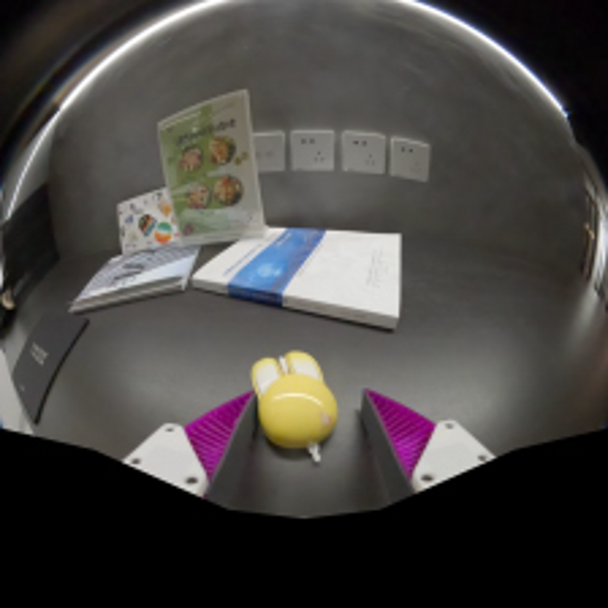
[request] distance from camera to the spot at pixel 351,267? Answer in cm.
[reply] It's roughly 34.2 cm from the lens.
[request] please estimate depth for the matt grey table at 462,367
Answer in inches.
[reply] Roughly 8.5 in.
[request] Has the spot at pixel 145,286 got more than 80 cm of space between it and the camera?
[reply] no
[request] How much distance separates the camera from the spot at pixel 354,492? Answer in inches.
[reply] Approximately 5.0 in.
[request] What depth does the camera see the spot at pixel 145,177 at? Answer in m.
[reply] 0.450 m, roughly.
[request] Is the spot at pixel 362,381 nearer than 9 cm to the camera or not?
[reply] no
